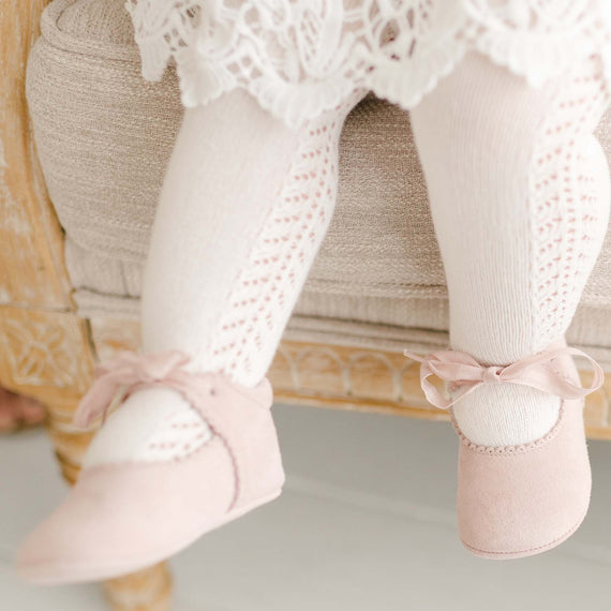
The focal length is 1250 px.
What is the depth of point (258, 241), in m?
0.525
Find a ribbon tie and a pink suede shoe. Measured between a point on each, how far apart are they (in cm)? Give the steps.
Ribbon tie: pixel (510, 373), depth ≈ 53.1 cm
Pink suede shoe: pixel (159, 490), depth ≈ 48.4 cm
Offset across the image ≈ 15.0 cm
Depth offset = 53.1 - 48.4 = 4.7 cm
Straight-line distance = sqrt(offset across the image^2 + depth offset^2) = sqrt(15.0^2 + 4.7^2) = 15.7 cm
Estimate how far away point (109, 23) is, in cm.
61.3
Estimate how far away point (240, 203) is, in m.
0.519
